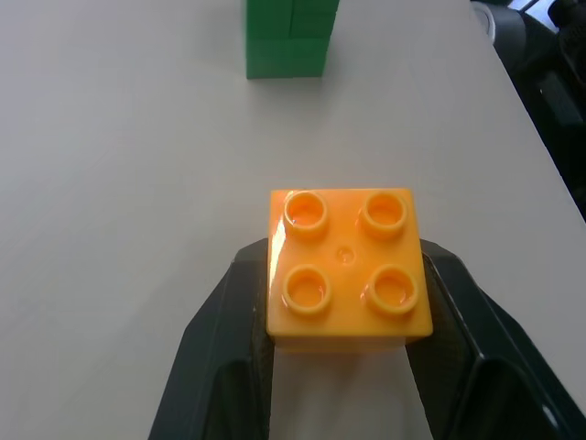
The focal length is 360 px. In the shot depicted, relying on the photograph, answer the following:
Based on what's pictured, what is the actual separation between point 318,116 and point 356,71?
0.026m

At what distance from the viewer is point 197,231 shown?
108 mm

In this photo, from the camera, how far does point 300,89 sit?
134 mm

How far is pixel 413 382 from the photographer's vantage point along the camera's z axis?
0.286ft

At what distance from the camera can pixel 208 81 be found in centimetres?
13.5

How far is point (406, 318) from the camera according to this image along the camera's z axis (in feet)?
0.230

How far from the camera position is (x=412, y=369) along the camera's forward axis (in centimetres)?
8.5

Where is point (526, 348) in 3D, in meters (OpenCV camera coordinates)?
(0.040, 0.022, 0.061)

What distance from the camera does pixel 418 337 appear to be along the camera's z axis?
71 mm

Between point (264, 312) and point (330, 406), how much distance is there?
3.3 centimetres

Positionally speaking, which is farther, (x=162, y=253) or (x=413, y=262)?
(x=162, y=253)

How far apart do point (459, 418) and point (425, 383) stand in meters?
0.012

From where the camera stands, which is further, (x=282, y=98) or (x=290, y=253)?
(x=282, y=98)

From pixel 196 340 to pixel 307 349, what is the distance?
3.2 cm

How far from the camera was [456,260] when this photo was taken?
0.257 feet

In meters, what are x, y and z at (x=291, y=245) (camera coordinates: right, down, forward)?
(0.000, 0.005, 0.077)

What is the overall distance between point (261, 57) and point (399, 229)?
0.287 ft

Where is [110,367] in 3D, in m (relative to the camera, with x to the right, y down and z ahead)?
(-0.047, 0.038, 0.093)

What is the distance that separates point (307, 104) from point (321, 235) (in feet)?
0.229

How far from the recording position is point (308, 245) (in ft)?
0.252

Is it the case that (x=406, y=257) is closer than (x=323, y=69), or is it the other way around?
(x=406, y=257)
